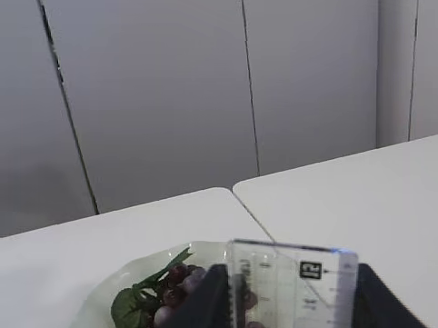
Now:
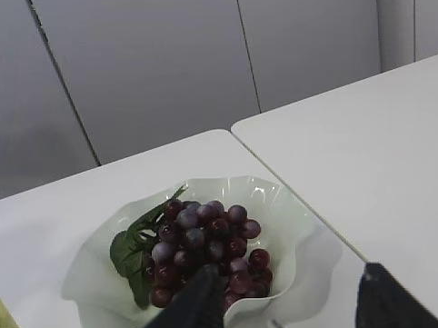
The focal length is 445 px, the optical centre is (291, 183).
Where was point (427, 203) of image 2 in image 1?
[417, 286]
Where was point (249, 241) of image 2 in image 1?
[246, 312]
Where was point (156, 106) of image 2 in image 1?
[159, 156]
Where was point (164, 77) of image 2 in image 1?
[170, 129]
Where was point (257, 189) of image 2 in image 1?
hidden
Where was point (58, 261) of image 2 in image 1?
[54, 310]
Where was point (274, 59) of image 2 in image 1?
[277, 122]
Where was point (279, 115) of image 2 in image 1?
[279, 180]
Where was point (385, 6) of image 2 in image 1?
[385, 84]
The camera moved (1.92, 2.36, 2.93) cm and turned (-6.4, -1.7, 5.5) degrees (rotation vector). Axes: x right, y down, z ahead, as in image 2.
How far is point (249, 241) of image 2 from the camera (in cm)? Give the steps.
In image 1: (246, 312)
Lens distortion: small
Corrected for the turn = (246, 312) rotated by (6.4, 1.7, -5.5) degrees = (270, 262)
Parallax in x = 270 - 249 = 21 px
Pixels from centre = 270 - 291 = -21 px
Depth = (focal length × move right - pixels from centre × move ahead) / parallax = (445 × 1.92 - (-21) × 2.93) / 21 = (854.4 - (-61.53)) / 21 = 915.93 / 21 = 43.6 cm
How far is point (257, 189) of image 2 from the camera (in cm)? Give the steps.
In image 1: hidden, so can't triangulate
Depth ≈ 48.0 cm
